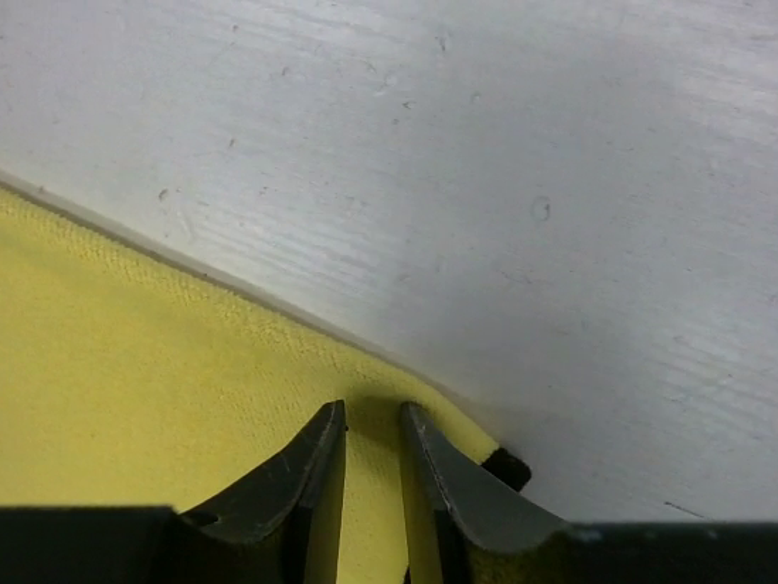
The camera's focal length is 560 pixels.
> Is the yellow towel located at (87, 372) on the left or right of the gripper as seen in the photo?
The answer is left.
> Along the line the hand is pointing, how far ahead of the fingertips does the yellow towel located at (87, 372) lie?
That'd be 1.3 in.
